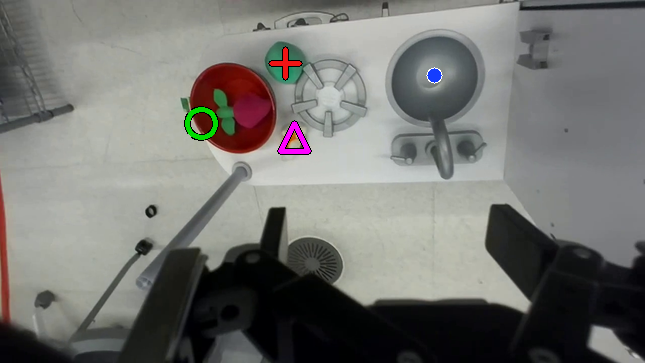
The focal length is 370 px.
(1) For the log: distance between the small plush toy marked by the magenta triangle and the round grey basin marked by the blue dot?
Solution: 27.2 cm.
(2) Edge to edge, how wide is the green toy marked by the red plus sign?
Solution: 6.7 cm.
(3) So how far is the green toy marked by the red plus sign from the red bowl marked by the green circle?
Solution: 19.3 cm.
